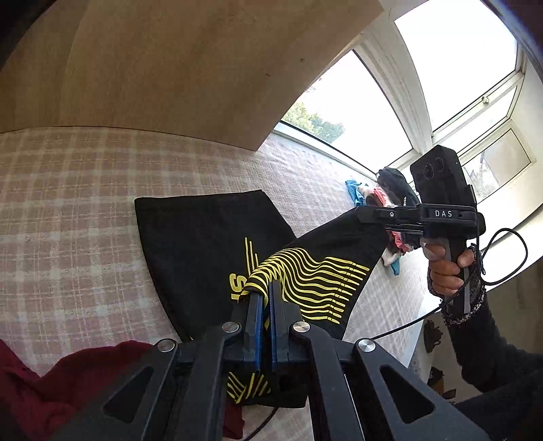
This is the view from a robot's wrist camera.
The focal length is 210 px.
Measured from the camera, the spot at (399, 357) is 15 inches away.
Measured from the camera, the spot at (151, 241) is 7 inches away.
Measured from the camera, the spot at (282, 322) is 3 inches away.
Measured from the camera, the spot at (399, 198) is 21 inches away.
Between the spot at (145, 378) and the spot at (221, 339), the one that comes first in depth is the spot at (145, 378).
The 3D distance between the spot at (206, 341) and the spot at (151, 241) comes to 6 inches.
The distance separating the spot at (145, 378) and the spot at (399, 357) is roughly 23 inches.
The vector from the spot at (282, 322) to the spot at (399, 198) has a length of 23 inches.
